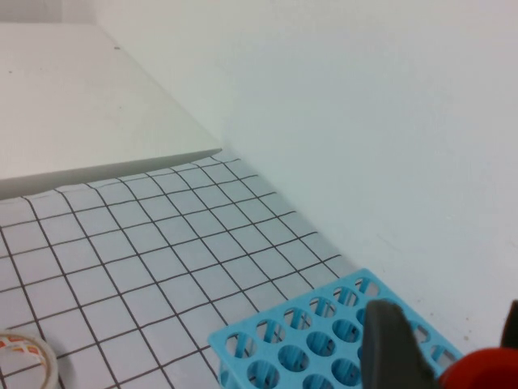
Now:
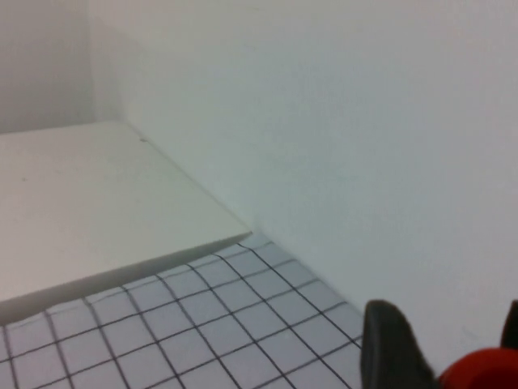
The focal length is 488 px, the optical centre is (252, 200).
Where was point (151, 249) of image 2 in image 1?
[139, 151]
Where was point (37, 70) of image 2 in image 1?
out of view
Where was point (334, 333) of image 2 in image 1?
[286, 231]
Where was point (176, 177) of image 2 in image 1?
[156, 92]
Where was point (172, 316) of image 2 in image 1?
[163, 205]
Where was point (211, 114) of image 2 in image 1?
[201, 42]
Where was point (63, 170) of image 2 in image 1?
[49, 68]
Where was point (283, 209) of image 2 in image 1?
[256, 134]
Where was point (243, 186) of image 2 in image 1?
[222, 110]
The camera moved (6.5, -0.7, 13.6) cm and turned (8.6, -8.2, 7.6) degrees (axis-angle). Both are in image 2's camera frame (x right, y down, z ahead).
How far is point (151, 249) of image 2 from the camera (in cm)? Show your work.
In image 1: (139, 151)
Lens distortion: small
Corrected for the turn = (139, 151) rotated by (-8.6, 8.2, -7.6) degrees = (210, 235)
Shift in x = 210 - 151 = 59 px
Pixels from centre = 210 - 252 = -42 px
Depth = (focal length * move right - pixels from centre * move ahead) / shift = (488 * 6.5 - (-42) * 13.6) / 59 = (3172 - (-571.2)) / 59 = 3743.2 / 59 = 63.4 cm
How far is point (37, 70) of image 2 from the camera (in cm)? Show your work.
In image 1: out of view, so can't triangulate
Estimated depth: about 110.7 cm
